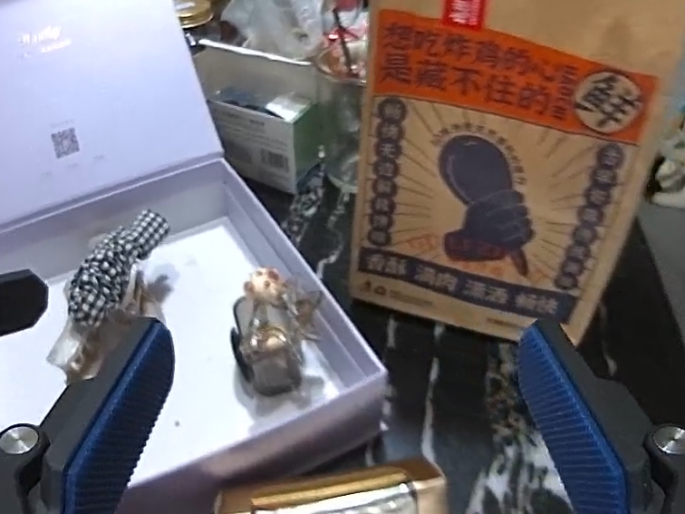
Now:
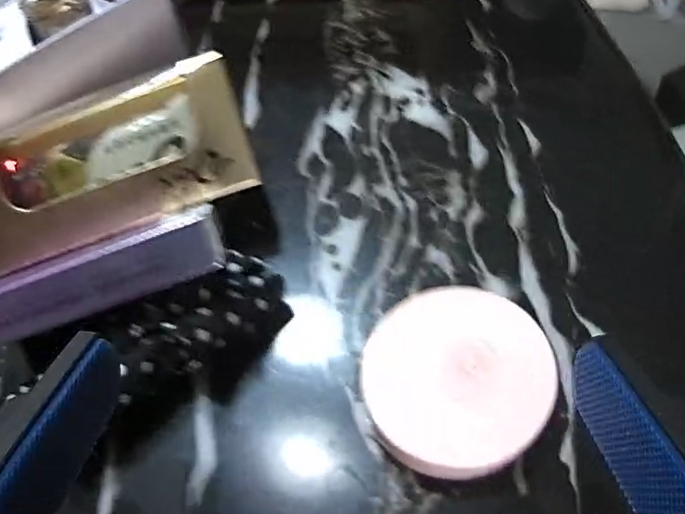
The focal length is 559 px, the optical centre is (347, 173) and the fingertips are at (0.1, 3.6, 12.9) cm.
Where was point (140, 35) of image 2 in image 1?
[360, 410]
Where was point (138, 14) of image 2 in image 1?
[361, 396]
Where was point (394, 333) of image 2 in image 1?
out of view
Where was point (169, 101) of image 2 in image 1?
[404, 508]
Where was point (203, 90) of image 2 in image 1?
[427, 498]
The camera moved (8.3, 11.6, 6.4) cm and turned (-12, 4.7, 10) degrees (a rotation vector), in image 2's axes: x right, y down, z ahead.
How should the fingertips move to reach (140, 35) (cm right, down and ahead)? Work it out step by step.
Same point in image 1: (360, 410)
Lens distortion: too large to triangulate
Estimated depth ≈ 21.4 cm
Right of the camera ≈ -8.5 cm
Down from the camera ≈ -5.7 cm
From the fingertips = (right, down, depth) - fingertips = (-8.5, -5.7, 21.4) - (0.1, 3.6, 12.9) = (-8.6, -9.3, 8.5) cm
Would the fingertips close on that exact spot? no
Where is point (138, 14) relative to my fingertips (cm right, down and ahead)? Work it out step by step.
Same point in image 1: (361, 396)
Lens distortion: too large to triangulate
Estimated depth ≈ 20.8 cm
Right of the camera ≈ -8.4 cm
Down from the camera ≈ -6.4 cm
From the fingertips = (right, down, depth) - fingertips = (-8.4, -6.4, 20.8) - (0.1, 3.6, 12.9) = (-8.5, -10.0, 7.9) cm
Would the fingertips close on that exact spot? no
